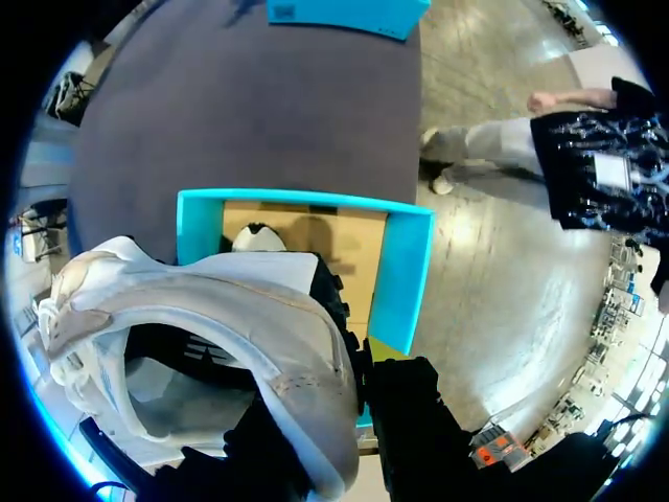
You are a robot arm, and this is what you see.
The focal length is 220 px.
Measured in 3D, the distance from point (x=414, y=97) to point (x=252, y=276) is 43.5 cm.
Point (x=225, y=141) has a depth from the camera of 29.8 cm.
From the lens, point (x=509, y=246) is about 144.1 cm away.
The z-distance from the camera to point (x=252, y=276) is 10.6 cm.
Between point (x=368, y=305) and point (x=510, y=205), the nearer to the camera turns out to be point (x=368, y=305).
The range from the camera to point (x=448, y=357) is 156.5 cm.
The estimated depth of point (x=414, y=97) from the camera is 33.6 cm.
